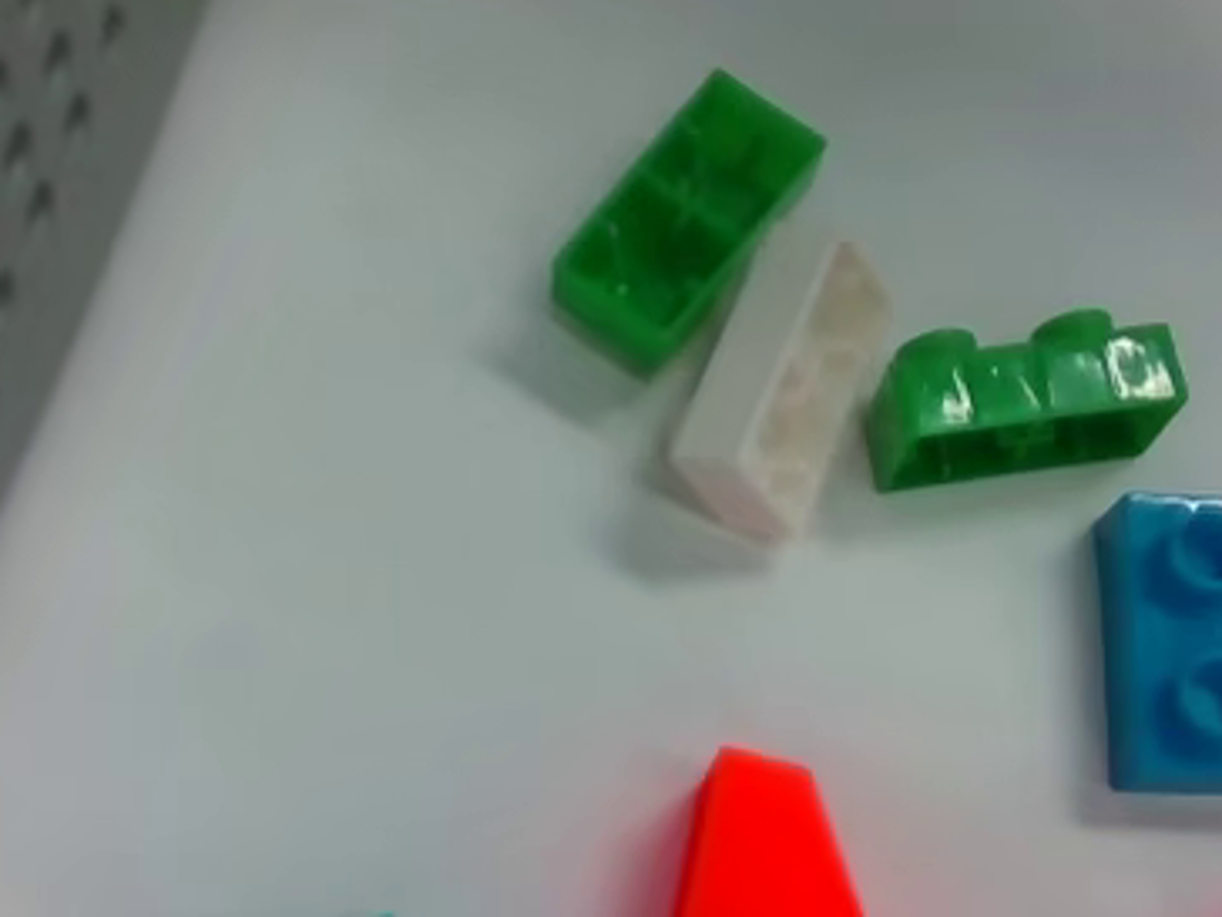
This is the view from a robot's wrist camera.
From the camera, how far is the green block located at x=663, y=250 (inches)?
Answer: 9.1 in
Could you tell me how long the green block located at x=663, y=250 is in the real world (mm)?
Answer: 34 mm
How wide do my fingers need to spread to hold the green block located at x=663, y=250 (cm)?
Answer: 1.7 cm
